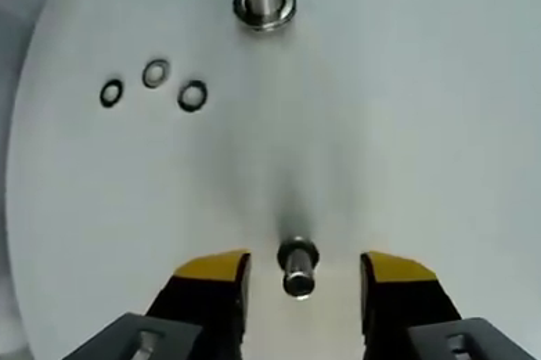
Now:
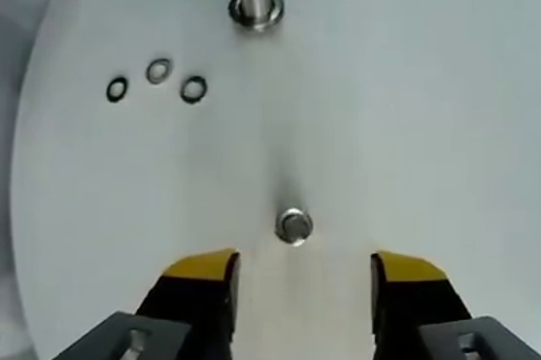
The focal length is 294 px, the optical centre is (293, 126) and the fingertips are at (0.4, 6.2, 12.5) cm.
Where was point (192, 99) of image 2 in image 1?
[191, 106]
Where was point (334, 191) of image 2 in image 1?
[339, 198]
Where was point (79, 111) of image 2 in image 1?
[75, 113]
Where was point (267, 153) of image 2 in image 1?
[272, 161]
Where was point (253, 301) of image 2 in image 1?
[262, 304]
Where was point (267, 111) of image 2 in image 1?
[274, 120]
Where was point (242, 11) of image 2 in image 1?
[249, 8]
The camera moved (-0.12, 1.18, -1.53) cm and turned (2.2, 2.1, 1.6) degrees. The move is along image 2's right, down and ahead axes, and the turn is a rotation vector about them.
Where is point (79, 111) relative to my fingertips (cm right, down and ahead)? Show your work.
In image 1: (75, 113)
Lens distortion: too large to triangulate
Depth ≈ 17.2 cm
Right of the camera ≈ -15.5 cm
Down from the camera ≈ -1.1 cm
From the fingertips = (right, down, depth) − fingertips = (-15.5, -1.1, 17.2) − (0.4, 6.2, 12.5) = (-15.9, -7.3, 4.7) cm
Between the fingers? no
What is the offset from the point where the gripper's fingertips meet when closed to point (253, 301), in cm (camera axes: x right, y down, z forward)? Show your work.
In image 1: (262, 304)
Lens distortion: too large to triangulate
Depth ≈ 13.8 cm
Right of the camera ≈ -2.1 cm
Down from the camera ≈ 9.4 cm
From the fingertips = (right, down, depth) − fingertips = (-2.1, 9.4, 13.8) − (0.4, 6.2, 12.5) = (-2.5, 3.2, 1.3) cm
Between the fingers? no
